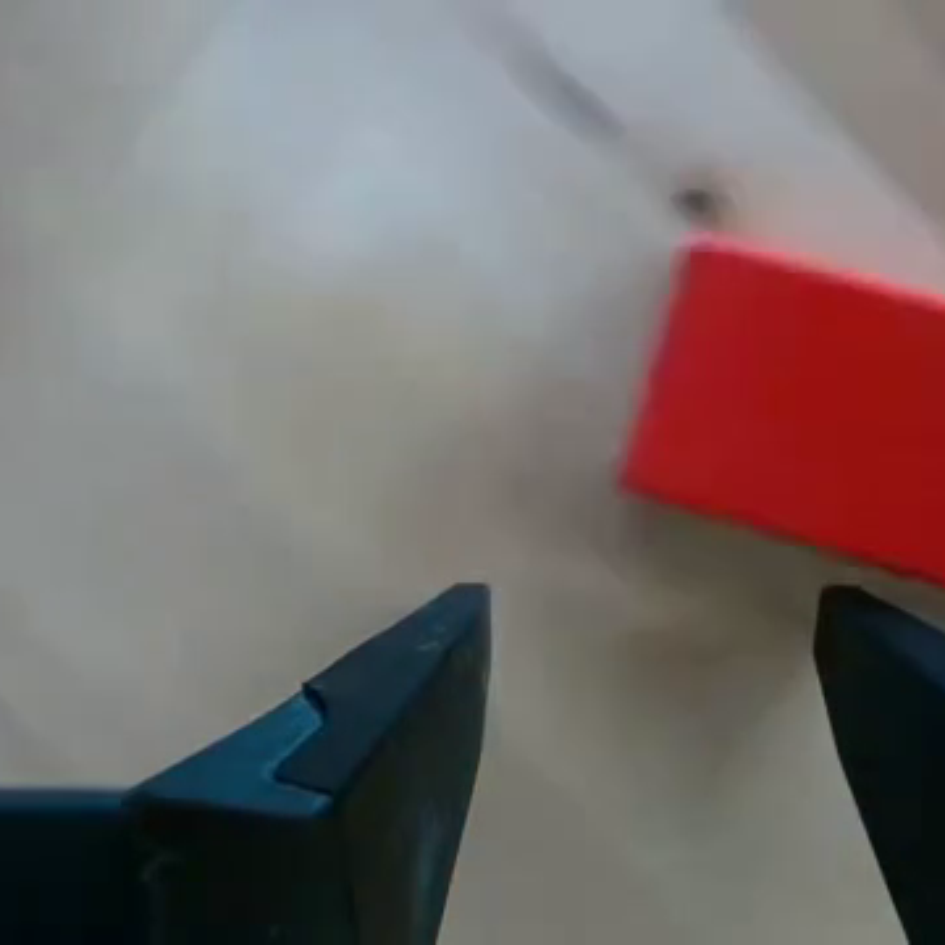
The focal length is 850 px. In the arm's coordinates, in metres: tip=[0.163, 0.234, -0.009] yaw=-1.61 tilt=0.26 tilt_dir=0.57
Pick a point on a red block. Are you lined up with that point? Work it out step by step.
Red block: pixel (930, 431)
Spot straight below the gripper: (673, 613)
Error right in the picture: about 0.028 m
Error up in the picture: about 0.026 m
Picture right, in the arm's axes = (cos(yaw), sin(yaw)) = (cos(-1.61), sin(-1.61)) = (-0.039, -0.999)
Picture up, in the arm's axes = (-sin(yaw), cos(yaw)) = (0.999, -0.039)
Move = error right * picture right + error up * picture up = 0.028 * (-0.039, -0.999) + 0.026 * (0.999, -0.039) = (0.025, -0.029) m
Goal = tip + move = (0.163, 0.234) + (0.025, -0.029) = (0.188, 0.205) m
Distance to move = sqrt(0.025^2 + (-0.029)^2) = 0.038 m
Lined up (within 0.02 m)? 0.038 >= 0.02, so no
